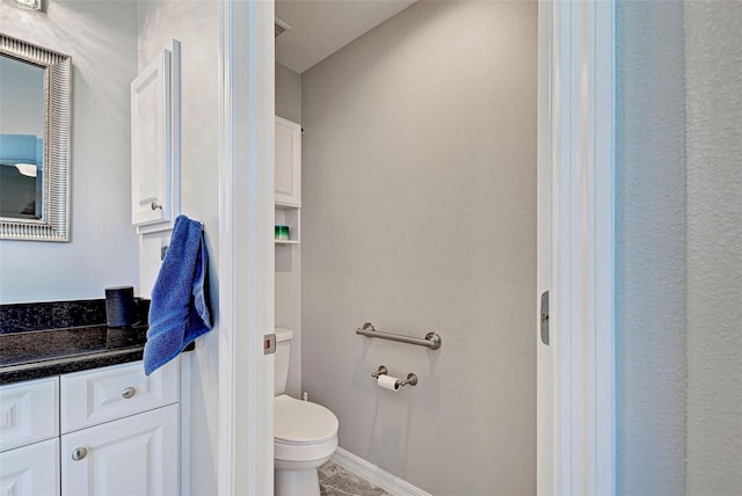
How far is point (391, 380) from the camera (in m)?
1.827
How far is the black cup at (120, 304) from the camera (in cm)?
152.1
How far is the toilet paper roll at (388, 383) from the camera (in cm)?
182.3
